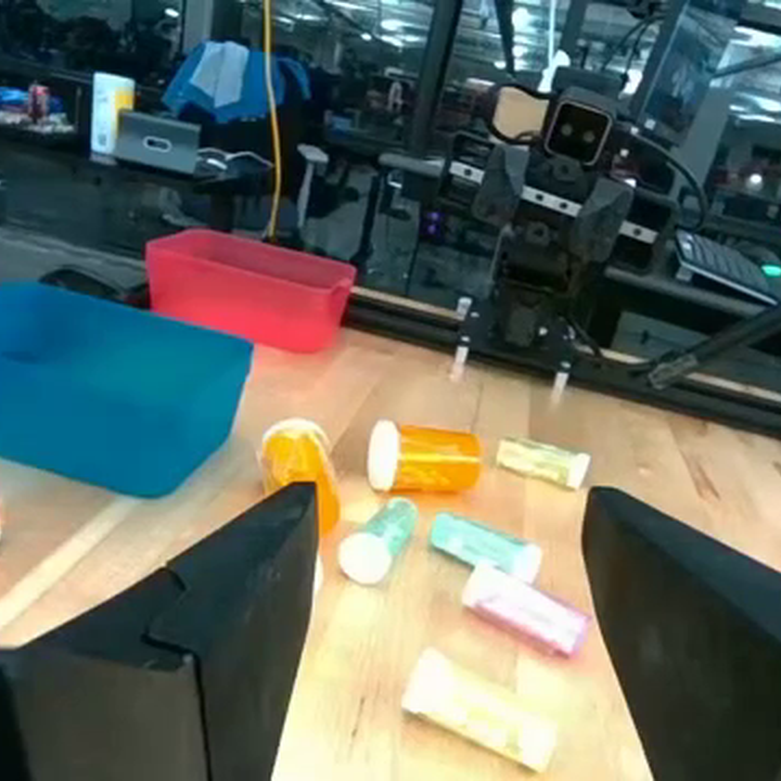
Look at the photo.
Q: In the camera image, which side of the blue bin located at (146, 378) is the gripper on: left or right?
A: Right
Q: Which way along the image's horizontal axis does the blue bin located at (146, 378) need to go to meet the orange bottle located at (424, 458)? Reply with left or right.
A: Right
